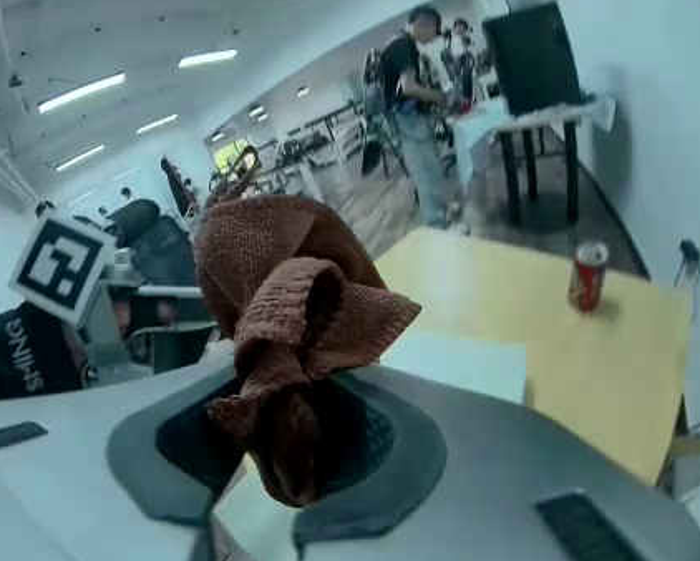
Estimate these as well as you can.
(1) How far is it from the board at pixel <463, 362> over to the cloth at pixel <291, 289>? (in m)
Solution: 0.30
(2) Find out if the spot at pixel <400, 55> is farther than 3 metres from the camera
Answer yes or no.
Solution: no
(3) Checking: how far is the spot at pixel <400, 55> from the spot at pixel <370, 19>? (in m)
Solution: 3.32
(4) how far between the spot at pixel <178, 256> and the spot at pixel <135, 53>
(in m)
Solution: 4.19
